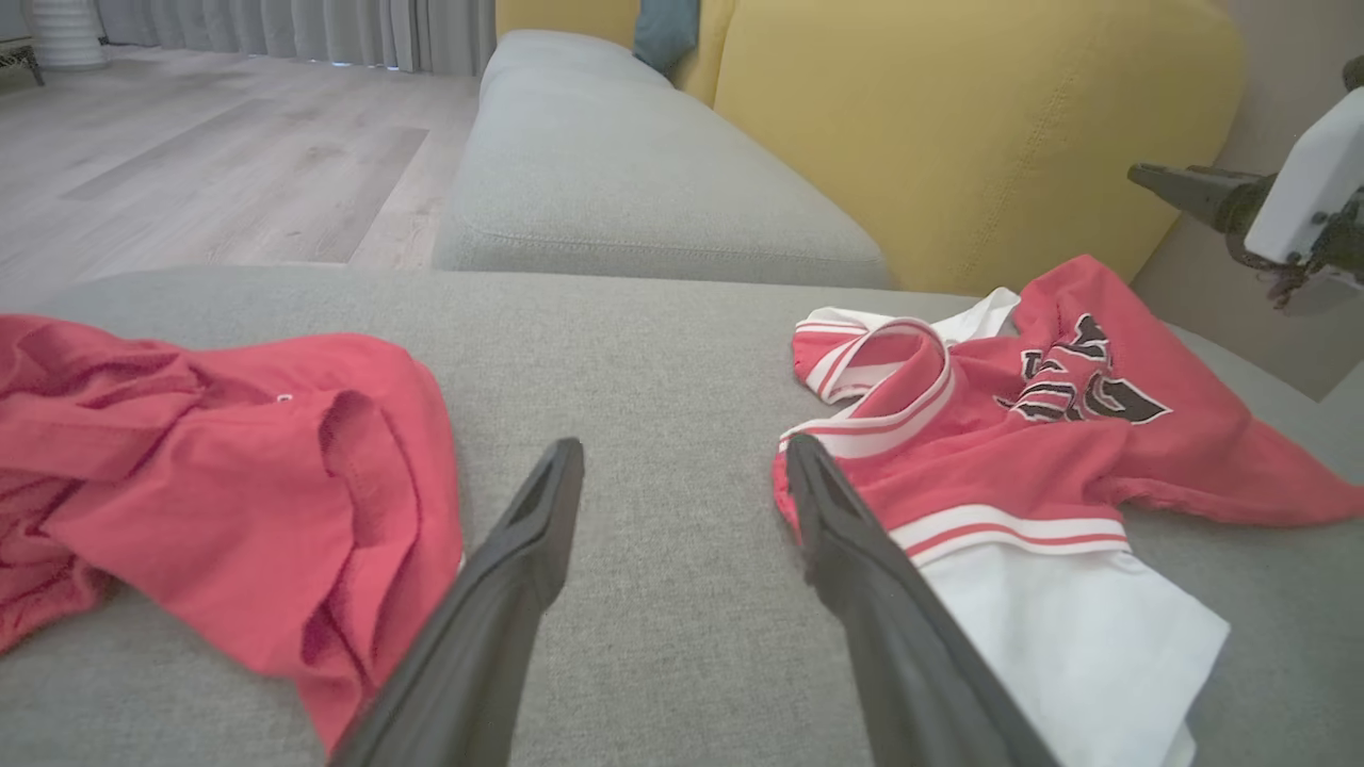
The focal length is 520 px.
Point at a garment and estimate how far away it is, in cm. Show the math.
Position in the image: (1006, 433)
Edge pixels: (848, 310), (1224, 635)
Apparent size = √((1224 − 848)² + (635 − 310)²) = 497 px
Physical size ≈ 23.5 cm
Distance from the camera = focal length × physical size ÷ apparent size = 520 × 23.5 ÷ 497 = 24.6 cm
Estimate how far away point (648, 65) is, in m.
1.726
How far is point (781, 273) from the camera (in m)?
0.614
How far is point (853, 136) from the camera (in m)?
0.816
